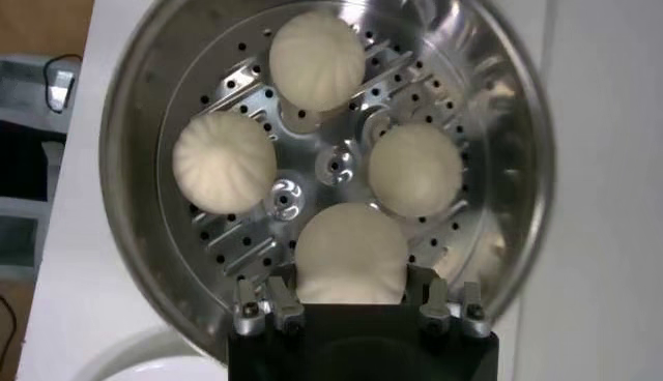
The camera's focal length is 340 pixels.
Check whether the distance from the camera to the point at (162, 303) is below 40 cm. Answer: yes
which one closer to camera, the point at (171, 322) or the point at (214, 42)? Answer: point at (171, 322)
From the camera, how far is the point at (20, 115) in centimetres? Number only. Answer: 82.5
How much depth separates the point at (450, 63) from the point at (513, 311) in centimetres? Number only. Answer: 15.8
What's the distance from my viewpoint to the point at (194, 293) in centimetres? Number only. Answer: 25.5
